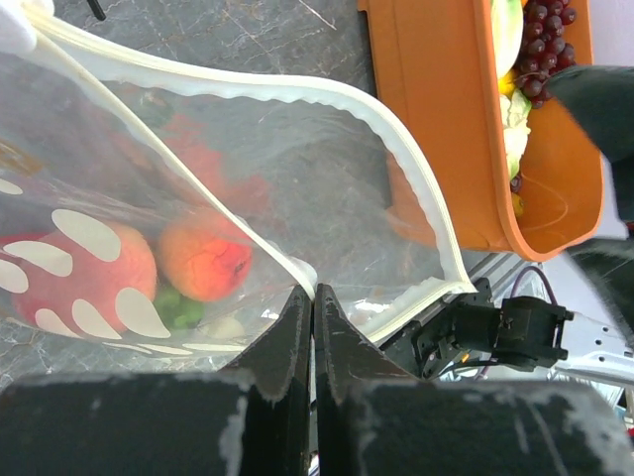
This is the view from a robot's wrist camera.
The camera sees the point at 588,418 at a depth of 1.2 inches.
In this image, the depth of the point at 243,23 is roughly 16.0 inches.
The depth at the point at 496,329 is 21.7 inches.
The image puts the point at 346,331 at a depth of 3.9 inches.
